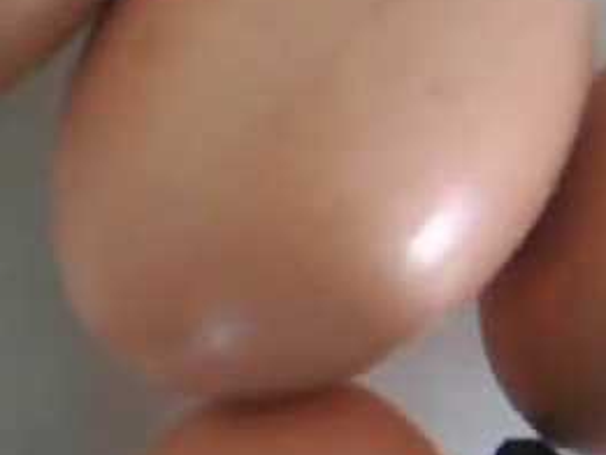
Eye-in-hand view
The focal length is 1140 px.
Is the camera more than 20 centimetres away from pixel (370, 428)? (yes/no)
No
Would you say pixel (101, 126) sits under 20 centimetres away from the camera? (yes/no)
Yes
I need to know if pixel (19, 131) is closer than 20 centimetres to the camera. (yes/no)
Yes
What is the distance between the camera and pixel (312, 24) in cm?
8.9
Is pixel (344, 107) at a shallower depth than pixel (521, 307)? (yes/no)
Yes
